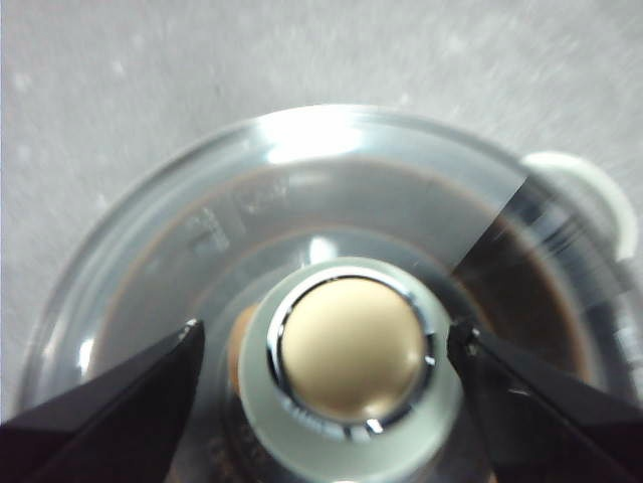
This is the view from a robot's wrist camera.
Question: How far are the gripper fingertips from the knob at pixel (353, 353)? Measure in meters.
Answer: approx 0.011 metres

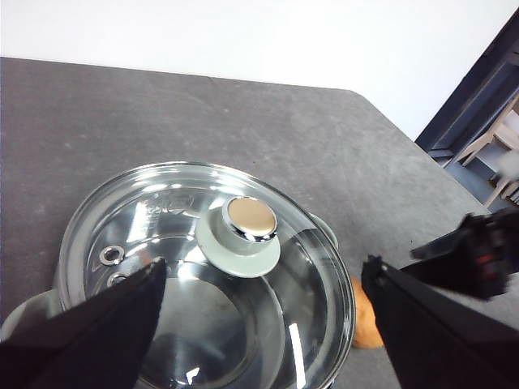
Question: How far are the gripper fingertips from the knob at pixel (243, 231)? Measure in meters.
Answer: approx 0.129 metres

